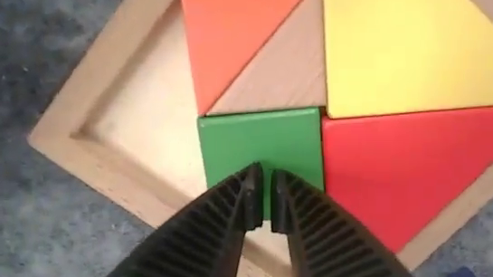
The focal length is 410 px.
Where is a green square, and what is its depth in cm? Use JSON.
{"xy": [272, 144], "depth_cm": 11.7}
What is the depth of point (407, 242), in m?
0.129
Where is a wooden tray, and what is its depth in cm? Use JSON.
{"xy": [109, 89], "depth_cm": 11.4}
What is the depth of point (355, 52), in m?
0.112
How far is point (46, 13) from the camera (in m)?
0.113
